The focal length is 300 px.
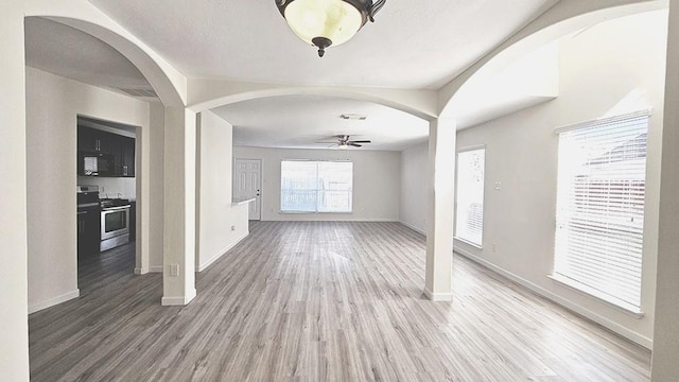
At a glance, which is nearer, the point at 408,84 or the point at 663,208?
the point at 663,208

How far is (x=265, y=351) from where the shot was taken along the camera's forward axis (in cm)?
245

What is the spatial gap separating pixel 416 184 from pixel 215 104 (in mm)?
6483

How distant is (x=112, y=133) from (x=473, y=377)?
22.4 feet

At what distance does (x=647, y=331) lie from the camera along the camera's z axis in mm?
2604

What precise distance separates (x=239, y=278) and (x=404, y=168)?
22.8 ft

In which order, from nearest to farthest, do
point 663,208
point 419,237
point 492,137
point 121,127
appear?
point 663,208 < point 492,137 < point 121,127 < point 419,237

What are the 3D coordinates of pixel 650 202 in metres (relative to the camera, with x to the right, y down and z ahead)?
(2.70, 0.10, 2.61)

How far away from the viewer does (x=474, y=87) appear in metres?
3.07

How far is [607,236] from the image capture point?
307cm

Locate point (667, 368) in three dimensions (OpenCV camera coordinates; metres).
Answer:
(1.39, 0.75, 1.27)

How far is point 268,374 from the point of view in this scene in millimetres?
2168

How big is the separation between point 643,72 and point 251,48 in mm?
3495

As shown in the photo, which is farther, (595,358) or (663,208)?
(595,358)

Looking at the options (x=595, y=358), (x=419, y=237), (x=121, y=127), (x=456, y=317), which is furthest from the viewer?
(x=419, y=237)

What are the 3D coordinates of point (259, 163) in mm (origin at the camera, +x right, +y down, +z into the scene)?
(-2654, -896, 9969)

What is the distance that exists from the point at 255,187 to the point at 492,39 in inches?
342

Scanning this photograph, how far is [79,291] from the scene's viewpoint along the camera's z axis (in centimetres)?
357

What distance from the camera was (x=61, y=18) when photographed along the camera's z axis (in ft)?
5.80

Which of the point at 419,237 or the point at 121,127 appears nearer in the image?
the point at 121,127

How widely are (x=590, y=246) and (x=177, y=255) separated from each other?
4.51m

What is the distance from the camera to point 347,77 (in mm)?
3188

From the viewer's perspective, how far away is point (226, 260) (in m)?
5.15
